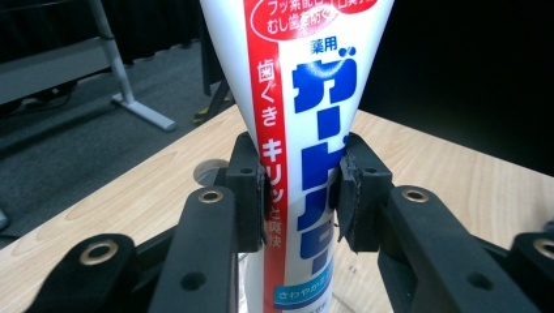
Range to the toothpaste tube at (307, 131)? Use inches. ~3.3 inches
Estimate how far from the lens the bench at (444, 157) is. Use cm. ~38.8 centimetres
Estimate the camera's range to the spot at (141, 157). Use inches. ~50.2 inches
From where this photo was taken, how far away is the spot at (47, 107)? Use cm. ~154.1 centimetres
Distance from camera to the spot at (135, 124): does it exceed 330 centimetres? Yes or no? no
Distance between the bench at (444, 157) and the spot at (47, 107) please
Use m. ~1.903 metres
